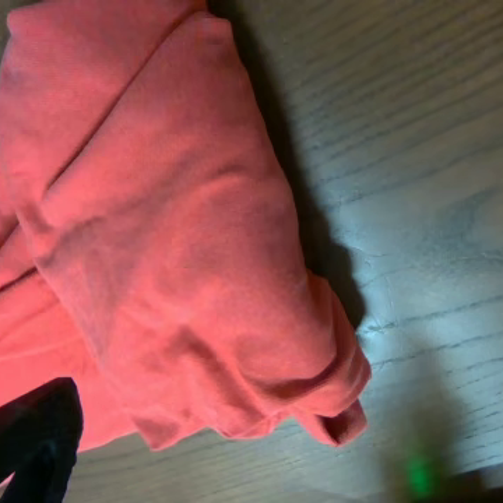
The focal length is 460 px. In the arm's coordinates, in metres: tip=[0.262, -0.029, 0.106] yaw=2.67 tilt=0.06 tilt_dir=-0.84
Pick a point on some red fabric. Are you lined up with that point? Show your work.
Red fabric: pixel (84, 256)
Where the gripper would land: (318, 221)
Gap right in the picture ~ -0.089 m
Gap up in the picture ~ -0.003 m
Picture right, in the arm's axes = (cos(yaw), sin(yaw)) = (cos(2.67), sin(2.67)) = (-0.891, 0.454)
Picture up, in the arm's axes = (-sin(yaw), cos(yaw)) = (-0.454, -0.891)
Move = gap right * picture right + gap up * picture up = -0.089 * (-0.891, 0.454) + (-0.003) * (-0.454, -0.891) = (0.081, -0.038) m
Target = tip + move = (0.262, -0.029) + (0.081, -0.038) = (0.343, -0.067) m
Distance to move = sqrt(0.081**2 + (-0.038)**2) = 0.089 m
Lined up (within 0.02 m)? 0.089 >= 0.02, so no
